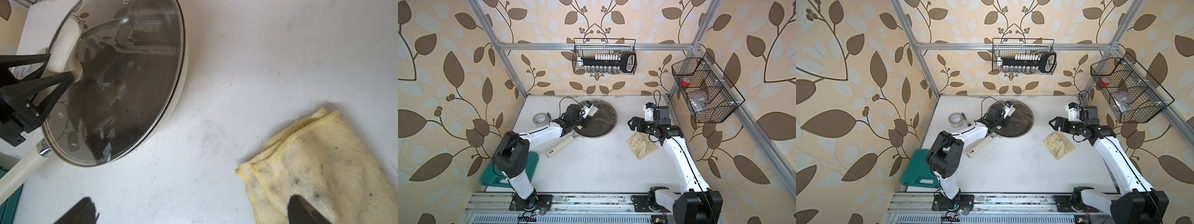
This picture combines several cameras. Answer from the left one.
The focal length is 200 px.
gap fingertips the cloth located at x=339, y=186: 214 mm
